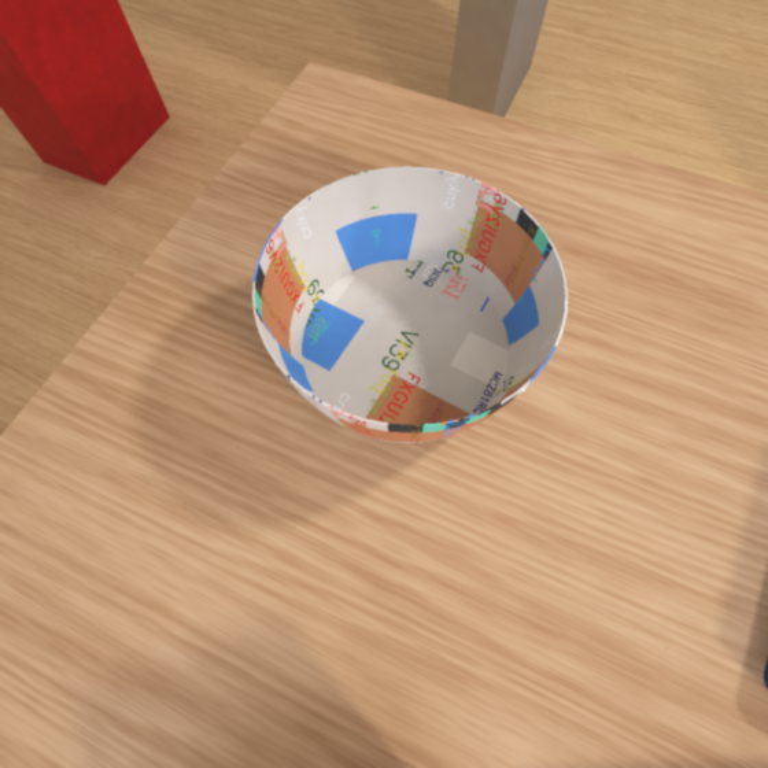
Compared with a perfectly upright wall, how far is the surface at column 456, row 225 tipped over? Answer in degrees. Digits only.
12
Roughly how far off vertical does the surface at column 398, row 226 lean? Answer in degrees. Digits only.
14
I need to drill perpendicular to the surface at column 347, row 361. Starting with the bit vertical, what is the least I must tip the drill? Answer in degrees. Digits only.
0
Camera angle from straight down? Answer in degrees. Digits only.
25
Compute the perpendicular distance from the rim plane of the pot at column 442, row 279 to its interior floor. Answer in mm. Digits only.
73
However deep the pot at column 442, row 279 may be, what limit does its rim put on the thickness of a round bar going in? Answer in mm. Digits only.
177
